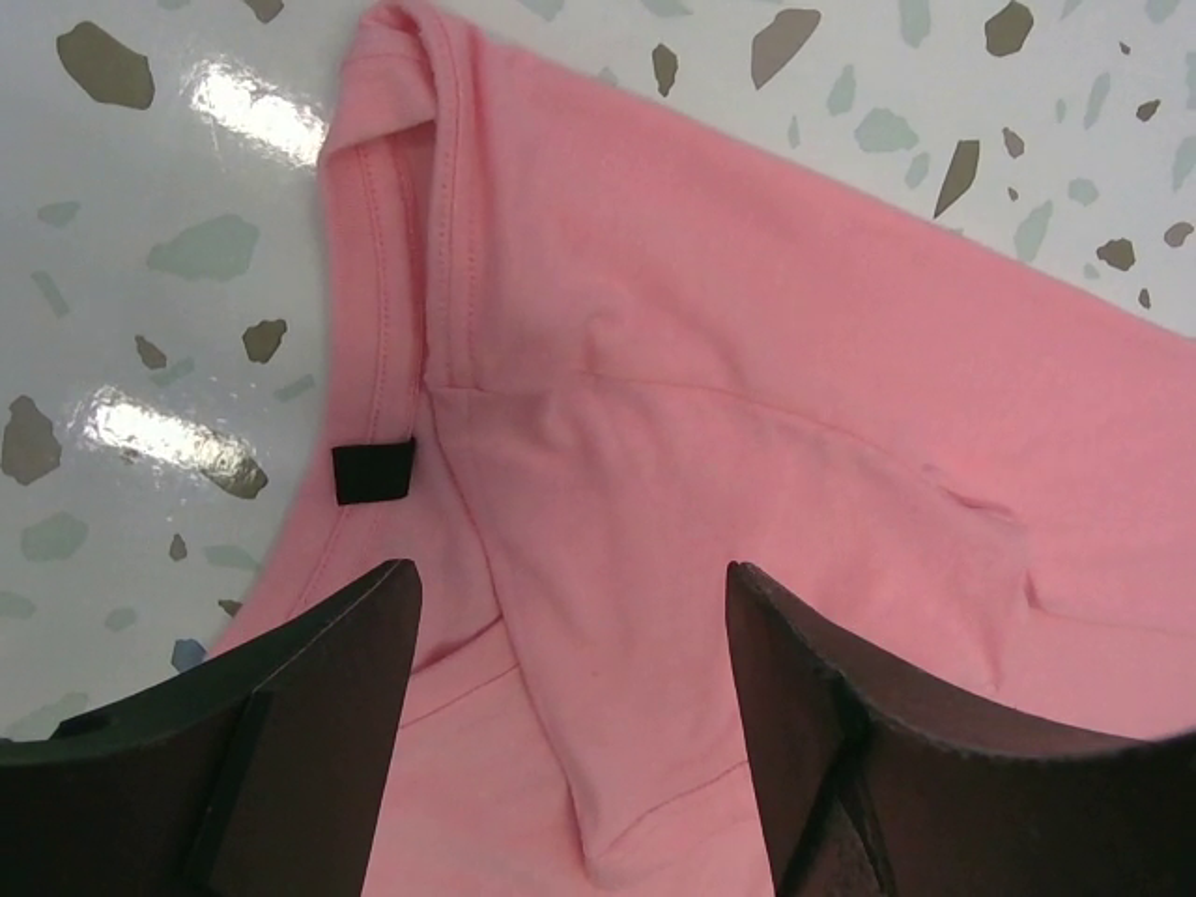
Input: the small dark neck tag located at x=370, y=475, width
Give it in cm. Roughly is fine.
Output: 2cm.
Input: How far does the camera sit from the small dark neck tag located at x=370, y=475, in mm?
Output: 193mm.
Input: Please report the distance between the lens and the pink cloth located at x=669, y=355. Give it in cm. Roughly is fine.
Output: 21cm.
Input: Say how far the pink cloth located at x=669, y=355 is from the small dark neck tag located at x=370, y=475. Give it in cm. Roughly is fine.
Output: 9cm.
